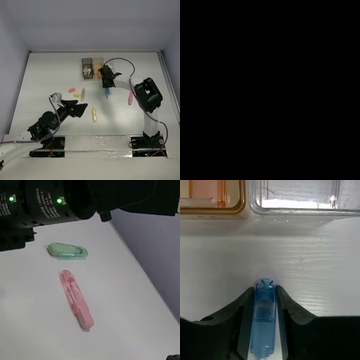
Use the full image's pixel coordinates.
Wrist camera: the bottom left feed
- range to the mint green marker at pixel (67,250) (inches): 24.4
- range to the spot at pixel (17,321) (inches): 17.3
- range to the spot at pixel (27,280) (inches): 20.0
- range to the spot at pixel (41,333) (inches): 18.0
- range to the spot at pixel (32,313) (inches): 18.5
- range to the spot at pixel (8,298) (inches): 18.0
